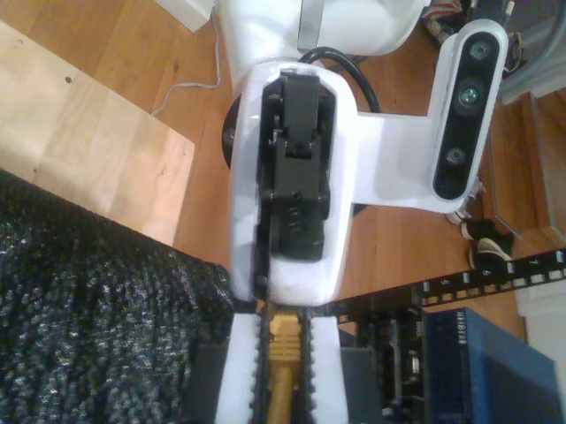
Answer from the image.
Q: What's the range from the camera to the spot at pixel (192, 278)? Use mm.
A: 555 mm
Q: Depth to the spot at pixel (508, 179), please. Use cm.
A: 316.1 cm
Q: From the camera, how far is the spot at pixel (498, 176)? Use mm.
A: 3088 mm
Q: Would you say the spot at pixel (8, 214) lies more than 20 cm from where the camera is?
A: yes
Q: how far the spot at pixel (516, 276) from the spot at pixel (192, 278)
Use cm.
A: 31.5 cm
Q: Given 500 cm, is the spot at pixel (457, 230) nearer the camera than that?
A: yes
